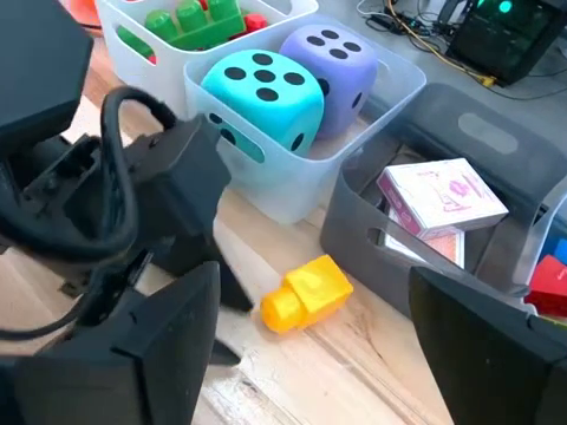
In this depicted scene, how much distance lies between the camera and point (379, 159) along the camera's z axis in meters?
0.369

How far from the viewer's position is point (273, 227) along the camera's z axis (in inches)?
12.46

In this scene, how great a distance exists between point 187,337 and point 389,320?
0.235m

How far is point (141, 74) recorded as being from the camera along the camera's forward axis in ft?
1.176

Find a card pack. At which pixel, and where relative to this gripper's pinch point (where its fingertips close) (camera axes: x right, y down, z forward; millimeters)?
(444,194), offset (125, -35, 213)

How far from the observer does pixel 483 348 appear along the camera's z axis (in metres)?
0.074

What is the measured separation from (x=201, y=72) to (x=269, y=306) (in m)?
0.195

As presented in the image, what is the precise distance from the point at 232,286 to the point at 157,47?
0.205 meters

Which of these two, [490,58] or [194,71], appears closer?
[194,71]

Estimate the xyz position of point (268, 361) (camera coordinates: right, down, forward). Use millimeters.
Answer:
(-10, 97, 249)

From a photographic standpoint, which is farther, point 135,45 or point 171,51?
point 135,45

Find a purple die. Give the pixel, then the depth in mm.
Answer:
(332, 59), 332 mm

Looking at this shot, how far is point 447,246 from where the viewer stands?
1.012 ft

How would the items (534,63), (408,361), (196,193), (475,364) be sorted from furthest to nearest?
(534,63) → (408,361) → (196,193) → (475,364)

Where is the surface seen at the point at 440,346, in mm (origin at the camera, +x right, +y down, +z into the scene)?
(36, 31, 89)

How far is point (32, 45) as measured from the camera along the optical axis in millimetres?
112

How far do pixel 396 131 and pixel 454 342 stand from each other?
31.2 cm

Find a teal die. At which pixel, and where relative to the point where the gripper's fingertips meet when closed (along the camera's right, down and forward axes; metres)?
(260, 100), offset (-0.026, -0.099, 0.168)

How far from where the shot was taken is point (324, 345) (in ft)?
0.865

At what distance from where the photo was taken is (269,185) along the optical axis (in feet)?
0.959
